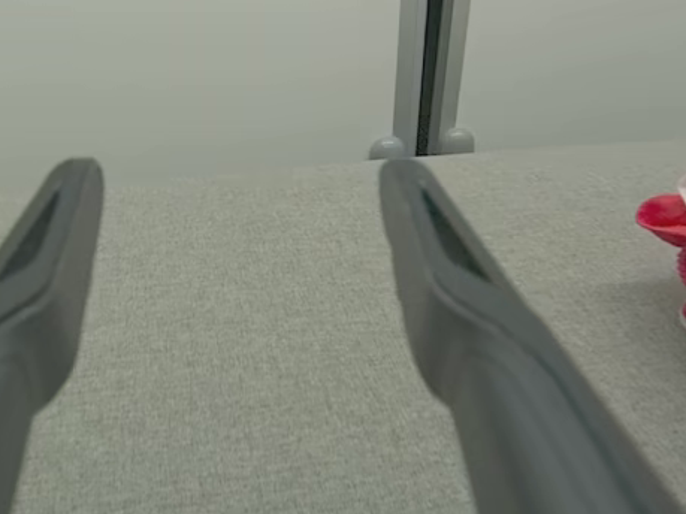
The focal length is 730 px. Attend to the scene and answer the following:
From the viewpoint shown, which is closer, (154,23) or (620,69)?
(154,23)

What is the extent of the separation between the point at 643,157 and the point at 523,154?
0.257ft

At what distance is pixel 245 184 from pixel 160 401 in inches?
8.51

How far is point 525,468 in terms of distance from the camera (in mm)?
70

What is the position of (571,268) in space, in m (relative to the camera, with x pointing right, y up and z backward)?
(0.113, -0.004, -0.379)

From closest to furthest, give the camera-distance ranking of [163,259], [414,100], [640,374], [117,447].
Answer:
1. [117,447]
2. [640,374]
3. [163,259]
4. [414,100]

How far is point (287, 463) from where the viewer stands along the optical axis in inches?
10.56

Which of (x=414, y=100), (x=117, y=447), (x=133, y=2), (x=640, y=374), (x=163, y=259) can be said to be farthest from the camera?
(x=414, y=100)

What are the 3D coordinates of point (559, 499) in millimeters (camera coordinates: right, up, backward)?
(18, -21, -66)

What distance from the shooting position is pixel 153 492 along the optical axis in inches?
9.99

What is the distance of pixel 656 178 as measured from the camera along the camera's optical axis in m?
0.477

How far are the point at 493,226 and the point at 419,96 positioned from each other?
0.468 meters

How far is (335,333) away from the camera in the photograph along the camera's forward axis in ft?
1.086

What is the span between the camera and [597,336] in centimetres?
33.2

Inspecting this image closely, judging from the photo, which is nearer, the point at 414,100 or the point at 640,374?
the point at 640,374

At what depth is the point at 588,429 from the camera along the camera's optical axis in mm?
71

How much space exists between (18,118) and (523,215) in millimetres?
571

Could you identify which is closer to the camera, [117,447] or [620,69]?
[117,447]

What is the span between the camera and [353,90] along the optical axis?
821mm

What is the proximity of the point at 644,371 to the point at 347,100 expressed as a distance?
0.571 meters

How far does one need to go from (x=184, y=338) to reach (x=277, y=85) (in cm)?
52.6

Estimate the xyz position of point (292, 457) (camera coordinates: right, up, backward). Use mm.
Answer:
(-19, -73, -271)

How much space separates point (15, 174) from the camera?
76.7cm
